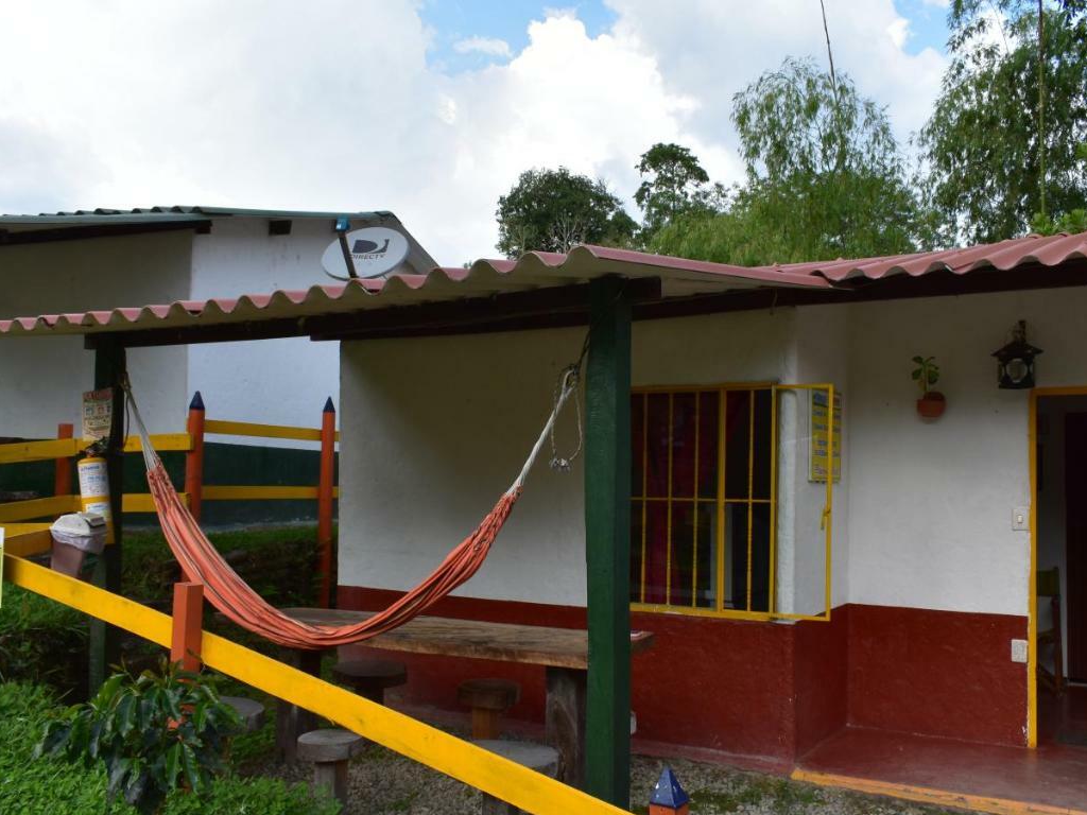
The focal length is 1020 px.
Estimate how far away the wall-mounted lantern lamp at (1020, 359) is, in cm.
484.4
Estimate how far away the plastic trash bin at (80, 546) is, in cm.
455.5
